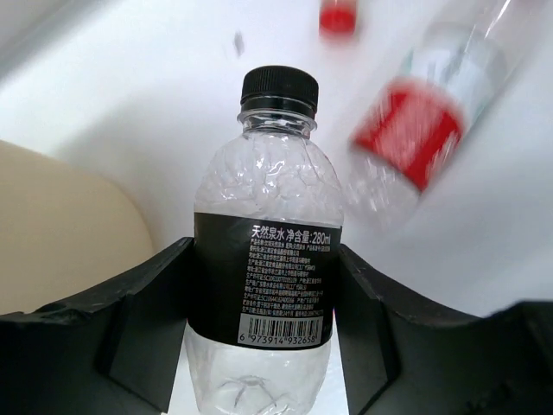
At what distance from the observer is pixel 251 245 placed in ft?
0.339

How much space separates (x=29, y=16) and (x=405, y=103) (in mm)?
464

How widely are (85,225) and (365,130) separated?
0.204m

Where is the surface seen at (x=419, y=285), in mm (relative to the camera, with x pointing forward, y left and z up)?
(247, -104, -55)

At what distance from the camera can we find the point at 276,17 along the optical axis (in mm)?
309

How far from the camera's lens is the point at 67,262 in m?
0.215

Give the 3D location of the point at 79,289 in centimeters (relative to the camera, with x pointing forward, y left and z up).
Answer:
(22.2, 13.0, -5.2)

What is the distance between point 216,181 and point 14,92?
0.431 meters

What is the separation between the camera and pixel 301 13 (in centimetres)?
30.2

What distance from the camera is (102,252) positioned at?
0.246 meters

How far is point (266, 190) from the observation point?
4.20 inches

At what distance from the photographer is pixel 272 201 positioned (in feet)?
0.345

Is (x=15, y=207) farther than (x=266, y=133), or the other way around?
(x=15, y=207)

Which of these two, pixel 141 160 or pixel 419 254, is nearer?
pixel 419 254

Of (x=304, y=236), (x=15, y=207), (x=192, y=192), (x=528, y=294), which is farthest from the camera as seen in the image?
(x=192, y=192)

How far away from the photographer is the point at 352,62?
0.282 m

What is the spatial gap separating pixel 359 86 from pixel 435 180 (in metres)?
0.098
